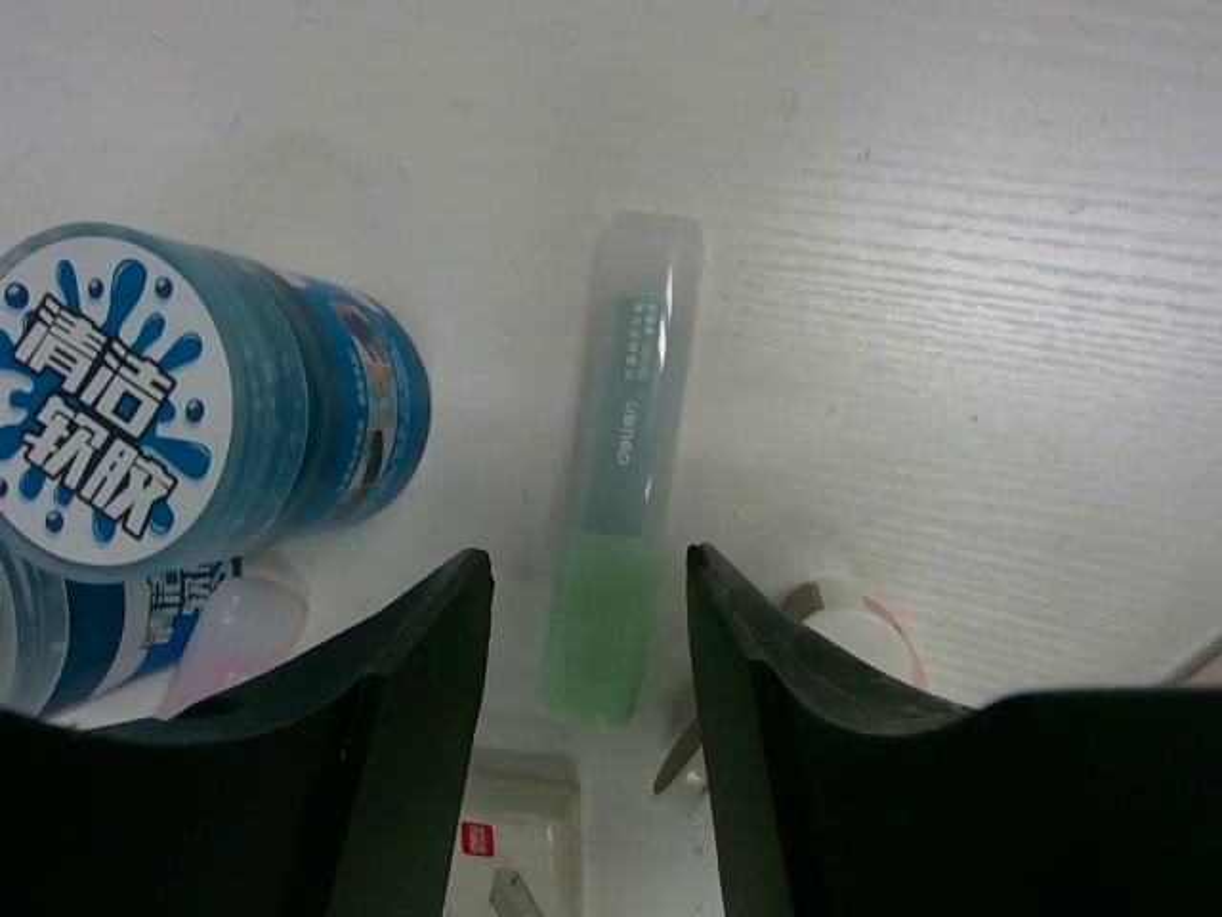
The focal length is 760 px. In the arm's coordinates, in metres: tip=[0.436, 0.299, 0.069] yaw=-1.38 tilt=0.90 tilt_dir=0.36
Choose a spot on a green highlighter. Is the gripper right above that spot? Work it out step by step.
Green highlighter: at (623, 575)
Where the gripper would land: (613, 549)
Offset right in the image ≈ 0.002 m
Offset up in the image ≈ -0.005 m
Image right, in the arm's axes = (cos(yaw), sin(yaw)) = (cos(-1.38), sin(-1.38)) = (0.190, -0.982)
Image up, in the arm's axes = (-sin(yaw), cos(yaw)) = (0.982, 0.190)
Move = offset right × image right + offset up × image up = 0.002 × (0.190, -0.982) + (-0.005) × (0.982, 0.190) = (-0.005, -0.003) m
Goal = tip + move = (0.436, 0.299) + (-0.005, -0.003) = (0.431, 0.296) m
Distance to move = √((-0.005)² + (-0.003)²) = 0.006 m
Lined up (within 0.02 m)? 0.006 < 0.02, so yes
